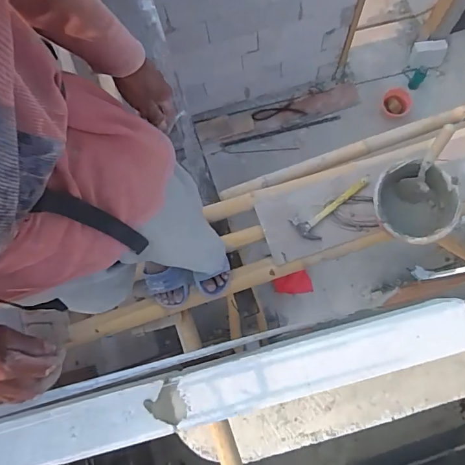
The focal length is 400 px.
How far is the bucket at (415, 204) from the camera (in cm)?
117.2
